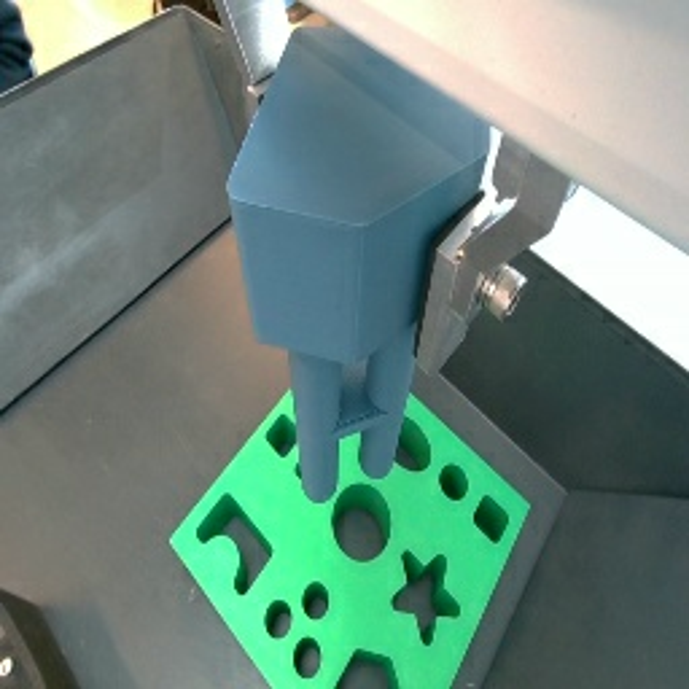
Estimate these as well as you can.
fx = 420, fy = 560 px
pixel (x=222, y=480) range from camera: 15.1in
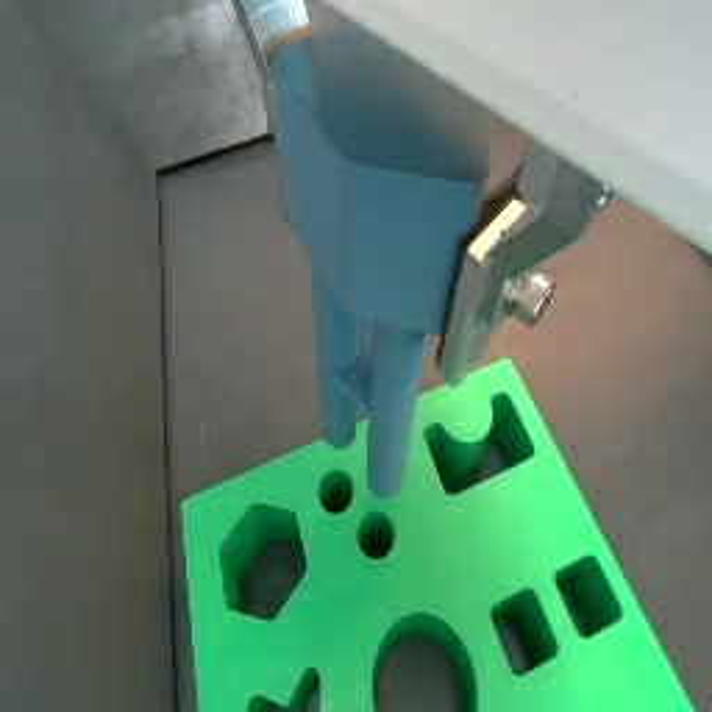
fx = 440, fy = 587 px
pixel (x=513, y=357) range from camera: 14.2in
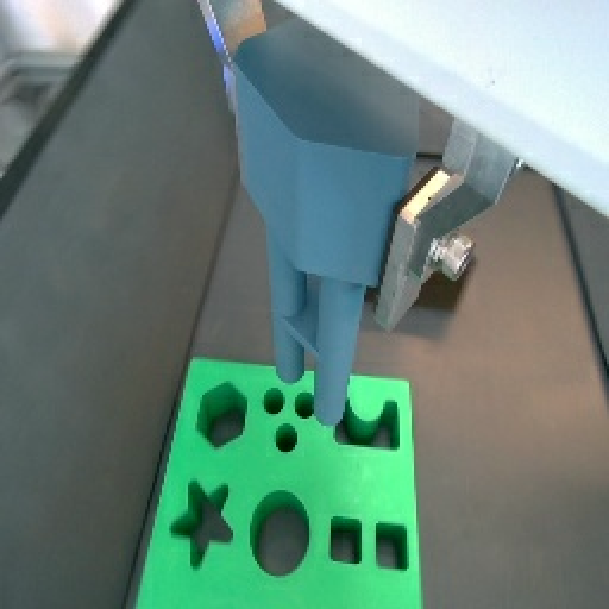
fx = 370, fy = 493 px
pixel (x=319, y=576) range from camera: 12.1in
